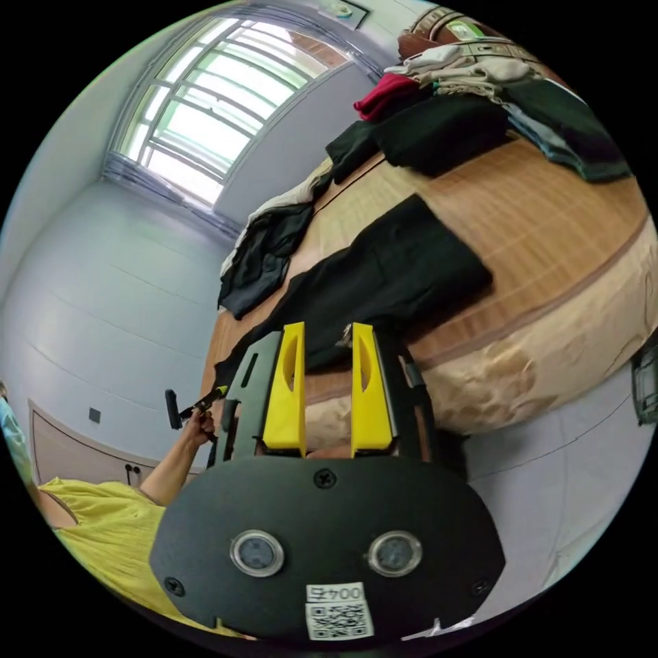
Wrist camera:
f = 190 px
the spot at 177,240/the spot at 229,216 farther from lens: the spot at 229,216
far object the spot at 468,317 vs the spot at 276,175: the spot at 276,175
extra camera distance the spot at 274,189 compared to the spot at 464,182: 1.46 metres
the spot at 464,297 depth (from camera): 0.18 metres
